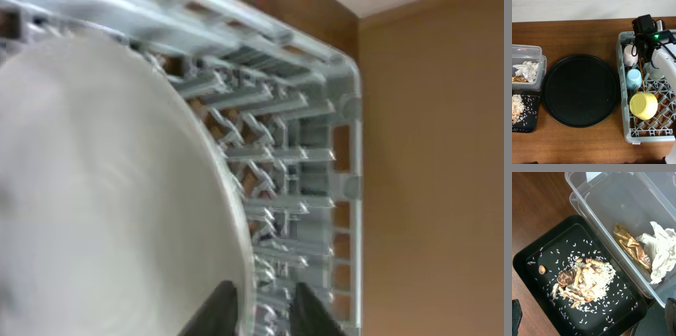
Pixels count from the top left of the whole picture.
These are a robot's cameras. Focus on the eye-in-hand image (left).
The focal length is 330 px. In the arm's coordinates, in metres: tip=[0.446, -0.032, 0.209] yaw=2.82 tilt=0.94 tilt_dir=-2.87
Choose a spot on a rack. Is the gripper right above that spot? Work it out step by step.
Rack: pixel (295, 179)
Where the gripper would land: (47, 232)
Error right in the picture ≈ 0.277 m
Error up in the picture ≈ 0.047 m
Picture right, in the arm's axes = (cos(yaw), sin(yaw)) = (cos(2.82), sin(2.82)) = (-0.949, 0.316)
Picture up, in the arm's axes = (-sin(yaw), cos(yaw)) = (-0.316, -0.949)
Move = error right × picture right + error up × picture up = 0.277 × (-0.949, 0.316) + 0.047 × (-0.316, -0.949) = (-0.278, 0.043) m
Goal = tip + move = (0.446, -0.032) + (-0.278, 0.043) = (0.168, 0.011) m
Distance to move = √((-0.278)² + 0.043²) = 0.281 m
Lined up (within 0.02 m)? 0.281 ≥ 0.02, so no
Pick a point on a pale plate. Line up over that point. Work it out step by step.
Pale plate: pixel (84, 200)
Where the gripper would land: (47, 232)
Error right in the picture ≈ -0.009 m (measured in the arm's xy plane; from this camera angle, the point appears right of the landing spot)
Error up in the picture ≈ 0.025 m
Picture right, in the arm's axes = (cos(yaw), sin(yaw)) = (cos(2.82), sin(2.82)) = (-0.949, 0.316)
Picture up, in the arm's axes = (-sin(yaw), cos(yaw)) = (-0.316, -0.949)
Move = error right × picture right + error up × picture up = -0.009 × (-0.949, 0.316) + 0.025 × (-0.316, -0.949) = (0.001, -0.027) m
Goal = tip + move = (0.446, -0.032) + (0.001, -0.027) = (0.447, -0.059) m
Distance to move = √(0.001² + (-0.027)²) = 0.027 m
Lined up before moving (within 0.02 m)? 0.027 ≥ 0.02, so no
